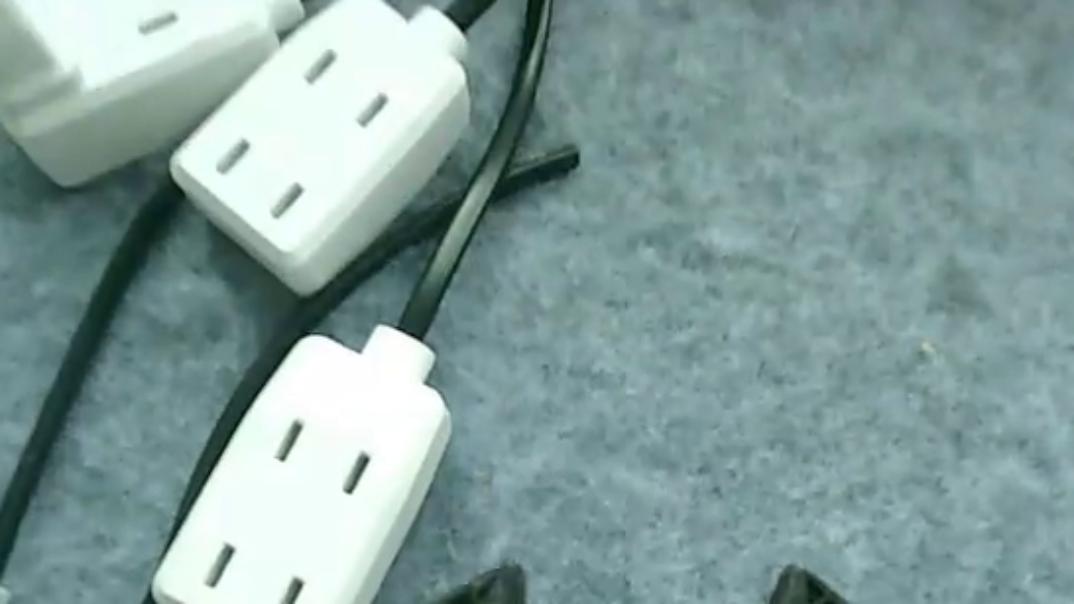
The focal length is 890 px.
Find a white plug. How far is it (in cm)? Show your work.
Position in the image: (276, 563)
Edge pixels: (230, 443), (404, 533)
Span in pixels = √((404 - 230)² + (533 - 443)²) = 196 px
Real span ≈ 3.1 cm
Depth = focal length · real span / span in pixels = 890 · 3.1 / 196 = 14.1 cm
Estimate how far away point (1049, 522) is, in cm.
17.1
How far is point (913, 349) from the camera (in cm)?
17.6
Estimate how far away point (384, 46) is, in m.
0.158
